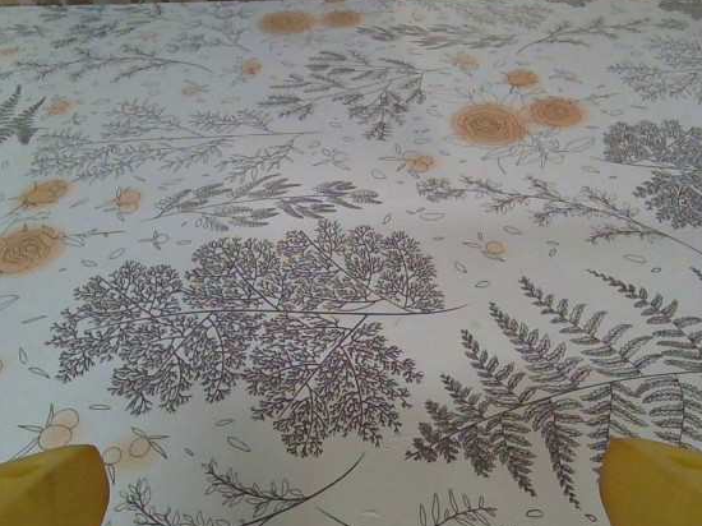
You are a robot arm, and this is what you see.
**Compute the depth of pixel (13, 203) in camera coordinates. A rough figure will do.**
about 24 cm

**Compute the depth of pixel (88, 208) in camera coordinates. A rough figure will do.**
about 24 cm

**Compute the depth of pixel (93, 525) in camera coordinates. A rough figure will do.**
about 9 cm

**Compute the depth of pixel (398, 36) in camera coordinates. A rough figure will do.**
about 35 cm

